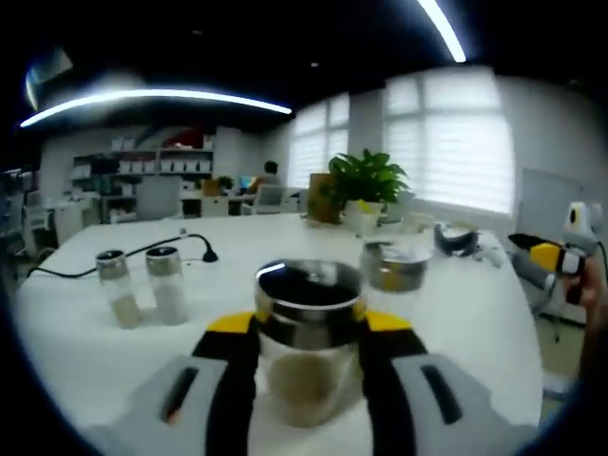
The distance between the lens and the surface at (201,275) is 323 mm.
The depth at the surface at (408,292) is 123 mm.
In this image, the surface at (387,199) is behind the surface at (203,291) by roughly 570 mm.
The vector from the surface at (201,275) to the surface at (249,208) has a length of 2208 mm.
Measured from the camera, the surface at (194,299) is 242 mm away.
Checking the surface at (249,208) against the surface at (441,274), the farther from the camera turns out to be the surface at (249,208).
Measured in 3D, the distance from the surface at (441,274) to the surface at (203,291) is 499 mm.
